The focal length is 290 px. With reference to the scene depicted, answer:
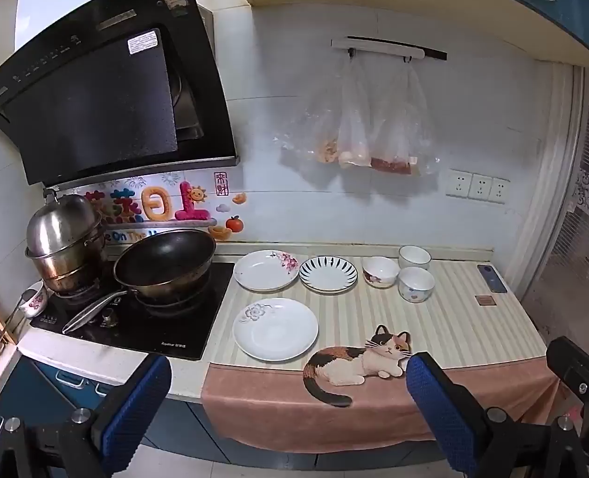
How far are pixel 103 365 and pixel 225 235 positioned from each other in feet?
2.06

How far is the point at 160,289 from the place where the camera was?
2.227 feet

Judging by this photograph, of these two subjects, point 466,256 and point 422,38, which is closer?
point 422,38

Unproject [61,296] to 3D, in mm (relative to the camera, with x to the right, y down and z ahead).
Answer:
(-815, 178, 743)

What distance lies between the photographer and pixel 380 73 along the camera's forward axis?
0.71m

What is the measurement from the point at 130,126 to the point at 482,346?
1124 millimetres

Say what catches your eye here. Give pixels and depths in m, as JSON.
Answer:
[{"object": "steel pot", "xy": [64, 242], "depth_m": 0.676}, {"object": "pink-flowered plate", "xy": [267, 270], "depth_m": 0.971}, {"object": "wok", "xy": [167, 261], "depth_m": 0.871}, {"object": "grey flower", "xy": [255, 311], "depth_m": 0.783}, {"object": "blue-striped plate", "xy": [329, 274], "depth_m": 0.952}, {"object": "small brown square", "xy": [485, 299], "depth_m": 0.817}]

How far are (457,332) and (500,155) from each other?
0.64 m

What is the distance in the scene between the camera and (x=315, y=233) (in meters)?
1.02

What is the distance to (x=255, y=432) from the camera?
59.5 centimetres

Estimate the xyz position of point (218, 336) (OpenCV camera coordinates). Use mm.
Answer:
(-204, 259, 716)

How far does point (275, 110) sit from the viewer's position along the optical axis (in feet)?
2.64

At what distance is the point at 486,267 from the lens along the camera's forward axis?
0.97 metres

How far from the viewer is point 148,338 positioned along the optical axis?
0.69 m

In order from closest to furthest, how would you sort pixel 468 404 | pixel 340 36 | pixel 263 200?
pixel 468 404
pixel 340 36
pixel 263 200

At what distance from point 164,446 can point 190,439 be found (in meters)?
0.29

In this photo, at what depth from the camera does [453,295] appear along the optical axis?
0.84 meters

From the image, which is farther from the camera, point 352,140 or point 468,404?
point 352,140
